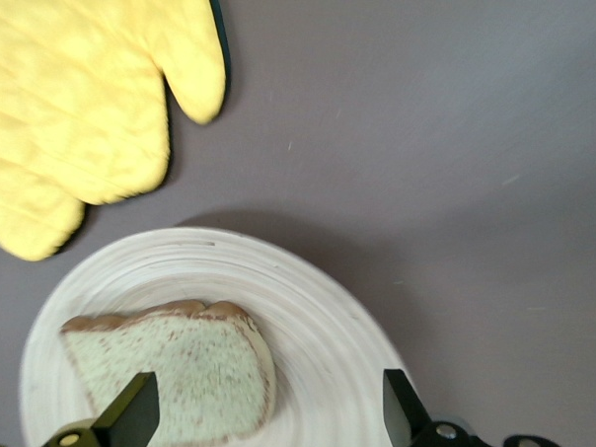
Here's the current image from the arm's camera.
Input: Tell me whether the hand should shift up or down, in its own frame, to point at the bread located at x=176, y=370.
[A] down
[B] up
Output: [A]
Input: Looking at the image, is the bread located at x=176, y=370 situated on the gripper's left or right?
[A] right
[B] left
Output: [B]
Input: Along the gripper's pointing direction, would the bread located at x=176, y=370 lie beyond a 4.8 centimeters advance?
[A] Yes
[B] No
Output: [A]
